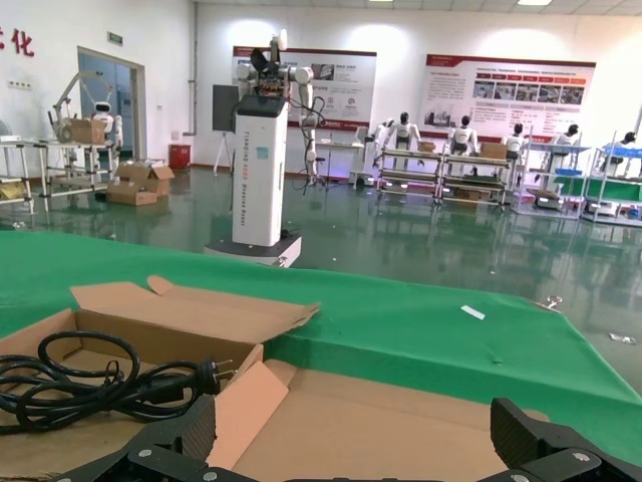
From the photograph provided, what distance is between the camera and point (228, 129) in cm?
657.6

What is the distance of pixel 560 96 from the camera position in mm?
5837

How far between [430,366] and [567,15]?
7.083 metres

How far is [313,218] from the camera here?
452.4cm

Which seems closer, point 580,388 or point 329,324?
point 580,388

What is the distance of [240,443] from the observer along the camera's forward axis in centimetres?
33.0

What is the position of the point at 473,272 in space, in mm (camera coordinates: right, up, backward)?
(1240, -239, -3226)

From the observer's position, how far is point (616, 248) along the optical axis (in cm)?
421.4

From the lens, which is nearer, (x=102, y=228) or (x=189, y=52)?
(x=102, y=228)

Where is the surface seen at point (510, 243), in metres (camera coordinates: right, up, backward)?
(1.958, 0.000, -4.100)

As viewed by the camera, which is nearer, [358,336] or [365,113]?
[358,336]

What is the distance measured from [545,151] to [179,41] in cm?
603.1

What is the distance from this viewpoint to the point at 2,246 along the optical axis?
2.676ft

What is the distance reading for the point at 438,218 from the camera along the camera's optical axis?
4986 mm

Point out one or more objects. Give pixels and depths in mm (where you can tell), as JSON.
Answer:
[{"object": "bare lid", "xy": [402, 423], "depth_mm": 400}, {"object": "cord", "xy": [91, 387]}]

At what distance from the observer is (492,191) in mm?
5825

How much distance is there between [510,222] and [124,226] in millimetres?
4499

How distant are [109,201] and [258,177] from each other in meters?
3.070
